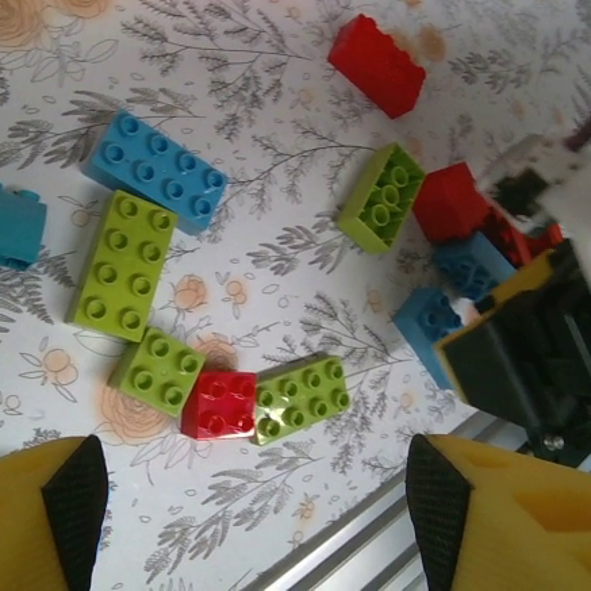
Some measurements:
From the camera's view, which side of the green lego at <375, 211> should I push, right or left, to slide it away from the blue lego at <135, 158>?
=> left
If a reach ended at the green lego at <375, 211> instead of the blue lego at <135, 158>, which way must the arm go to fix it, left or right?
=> left
